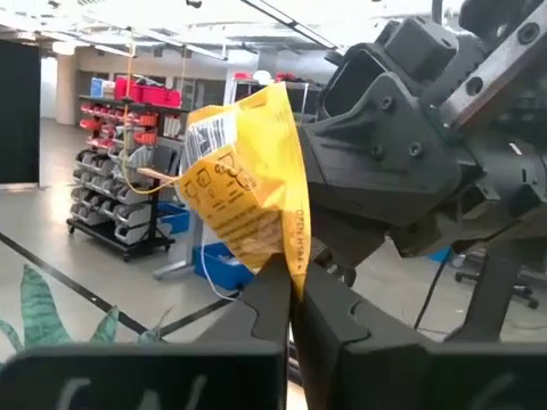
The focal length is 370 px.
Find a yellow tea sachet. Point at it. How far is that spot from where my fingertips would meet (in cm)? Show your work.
Where the fingertips would meet: at (290, 272), depth ≈ 11.0 cm
Yellow tea sachet: at (242, 187), depth ≈ 10.4 cm
Ahead = object depth - fingertip depth = 10.4 - 11.0 = -0.6 cm
Right of the fingertips ≈ -1.4 cm
Down from the fingertips ≈ -2.5 cm
Straight-line distance = sqrt(ahead^2 + right^2 + down^2) = sqrt((-0.6)^2 + (-1.4)^2 + (-2.5)^2) = 2.9 cm
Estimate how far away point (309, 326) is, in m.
0.08
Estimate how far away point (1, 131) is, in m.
3.81
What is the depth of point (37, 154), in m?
4.11
